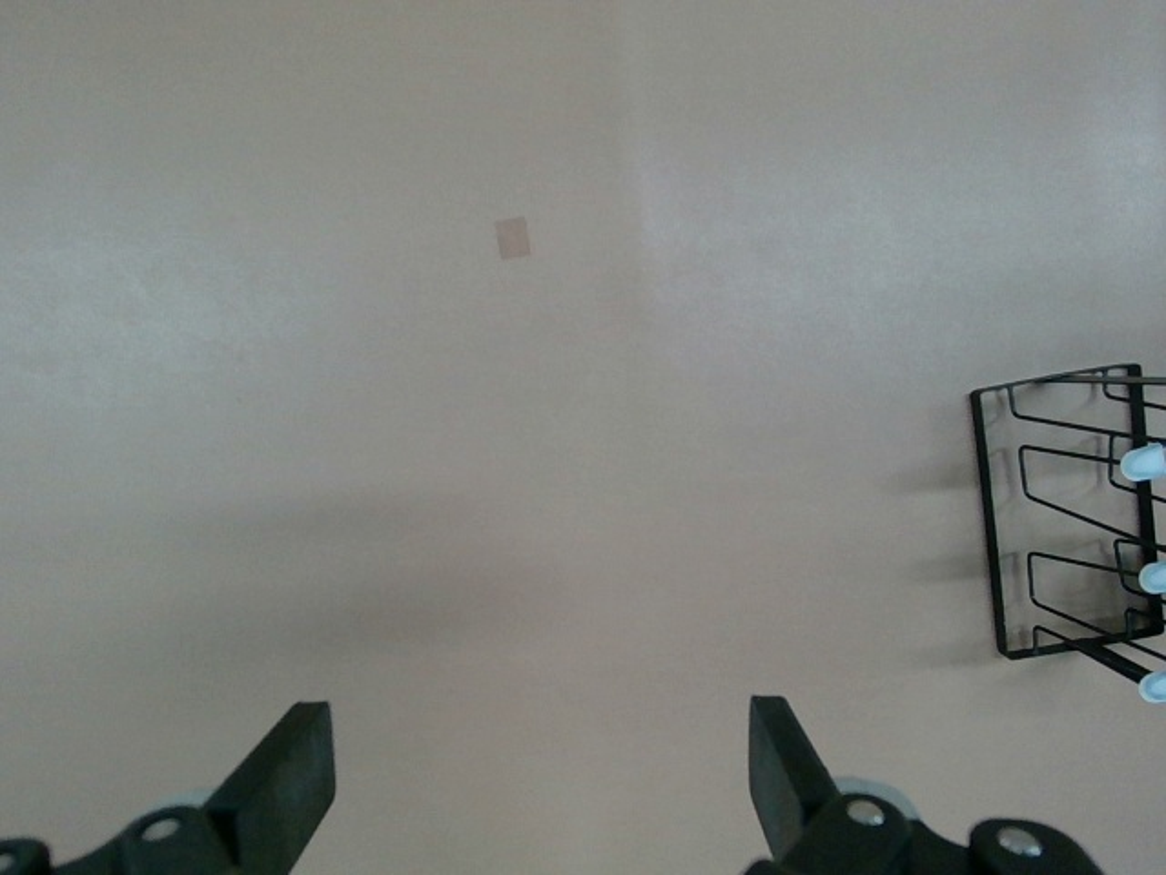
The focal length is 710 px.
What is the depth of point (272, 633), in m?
0.580
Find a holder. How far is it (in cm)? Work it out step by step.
Position in the image: (1075, 549)
Opposite edges: (1067, 372), (1067, 651)
Size in the image = 651 - 372 = 279 px
Physical size: about 22.9 cm
Distance from the camera = focal length * physical size / size in the image = 710 * 22.9 / 279 = 58.3 cm
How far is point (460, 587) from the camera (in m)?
0.577
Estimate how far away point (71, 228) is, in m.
0.544
